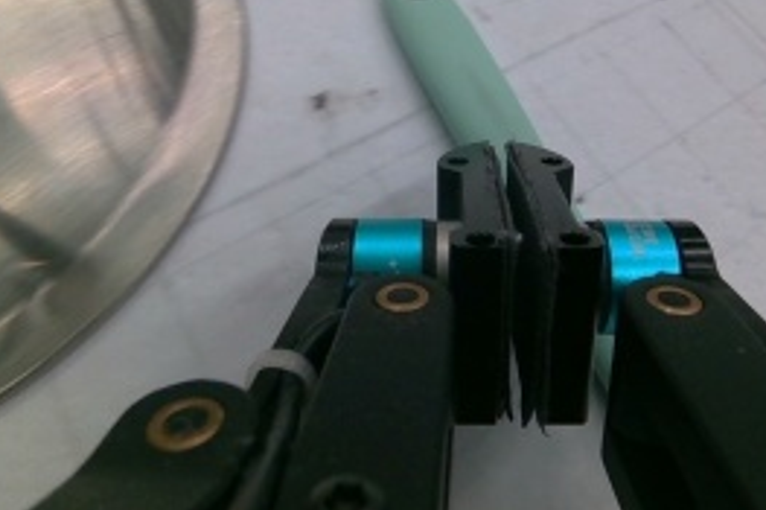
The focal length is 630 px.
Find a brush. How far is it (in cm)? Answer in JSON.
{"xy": [461, 83], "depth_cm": 12.4}
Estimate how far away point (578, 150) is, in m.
0.127
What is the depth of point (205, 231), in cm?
10.8
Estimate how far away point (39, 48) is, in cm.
11.2
